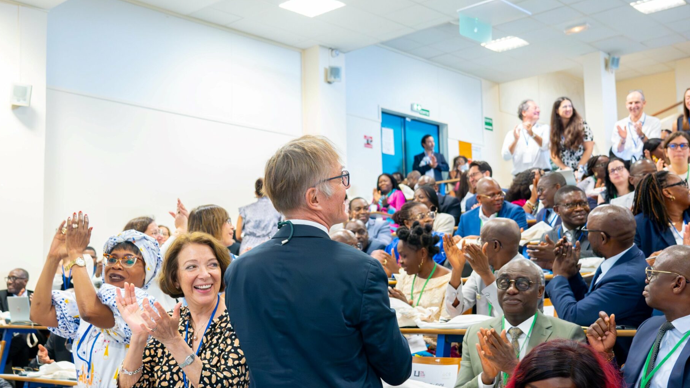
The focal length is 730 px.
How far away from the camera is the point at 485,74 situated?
1428cm

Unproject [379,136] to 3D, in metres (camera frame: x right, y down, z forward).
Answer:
(0.58, -0.97, 12.37)

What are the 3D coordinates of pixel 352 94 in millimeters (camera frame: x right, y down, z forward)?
(117, -1613, 11905)

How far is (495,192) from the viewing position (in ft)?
20.6

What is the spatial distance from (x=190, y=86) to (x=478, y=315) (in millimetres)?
6840

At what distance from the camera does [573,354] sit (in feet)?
6.44

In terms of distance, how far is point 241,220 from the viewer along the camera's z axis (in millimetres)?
7604

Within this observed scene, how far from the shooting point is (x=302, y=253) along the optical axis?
71.3 inches

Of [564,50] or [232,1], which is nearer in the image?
[232,1]

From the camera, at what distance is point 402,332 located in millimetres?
3864

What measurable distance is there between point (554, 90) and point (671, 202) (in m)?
11.6

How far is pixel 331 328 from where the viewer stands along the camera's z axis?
68.0 inches

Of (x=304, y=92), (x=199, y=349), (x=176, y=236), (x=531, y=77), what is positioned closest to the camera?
(x=199, y=349)

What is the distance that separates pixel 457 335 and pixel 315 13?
22.1 ft

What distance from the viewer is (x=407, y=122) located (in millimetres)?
13130

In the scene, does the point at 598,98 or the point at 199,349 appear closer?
the point at 199,349

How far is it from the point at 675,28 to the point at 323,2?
6.14 metres

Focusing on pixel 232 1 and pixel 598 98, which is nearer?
pixel 232 1

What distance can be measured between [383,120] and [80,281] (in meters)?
10.2

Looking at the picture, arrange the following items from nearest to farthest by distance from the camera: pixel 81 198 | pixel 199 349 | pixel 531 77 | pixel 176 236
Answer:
pixel 199 349 → pixel 176 236 → pixel 81 198 → pixel 531 77

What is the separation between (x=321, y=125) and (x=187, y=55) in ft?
7.67

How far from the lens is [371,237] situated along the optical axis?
7.36 m

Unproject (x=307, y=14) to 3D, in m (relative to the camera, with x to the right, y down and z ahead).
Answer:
(-0.51, -2.43, 9.92)
